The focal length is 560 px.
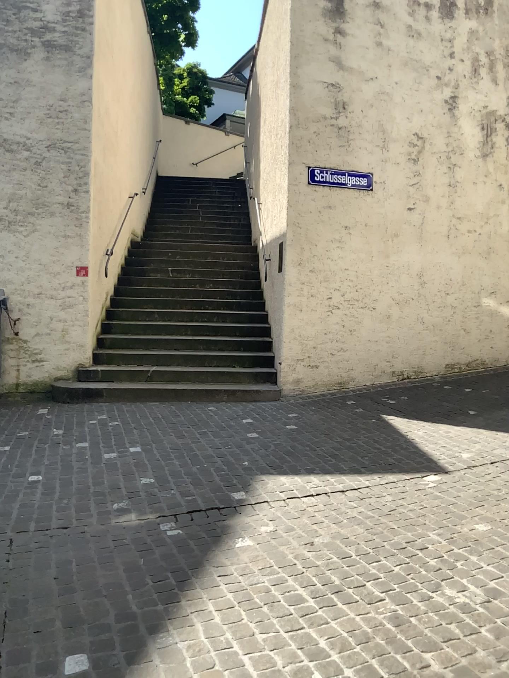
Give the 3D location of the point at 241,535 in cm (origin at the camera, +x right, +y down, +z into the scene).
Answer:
(-8, 114, 325)

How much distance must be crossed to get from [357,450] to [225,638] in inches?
109

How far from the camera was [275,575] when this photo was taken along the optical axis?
9.08ft

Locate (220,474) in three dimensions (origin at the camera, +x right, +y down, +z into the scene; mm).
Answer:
(-273, 1053, 4336)

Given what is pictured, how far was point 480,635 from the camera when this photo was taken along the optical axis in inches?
89.6

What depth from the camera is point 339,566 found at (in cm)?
283

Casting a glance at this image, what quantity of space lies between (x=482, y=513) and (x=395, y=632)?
4.72 feet

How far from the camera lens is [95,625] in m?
2.35

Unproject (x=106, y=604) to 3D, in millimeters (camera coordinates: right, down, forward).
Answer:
(-666, 1190, 2516)

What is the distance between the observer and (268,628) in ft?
7.59

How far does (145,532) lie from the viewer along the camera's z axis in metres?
3.30

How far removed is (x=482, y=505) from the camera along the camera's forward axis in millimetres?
3596

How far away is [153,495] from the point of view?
3902 millimetres

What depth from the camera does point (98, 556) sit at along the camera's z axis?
300cm
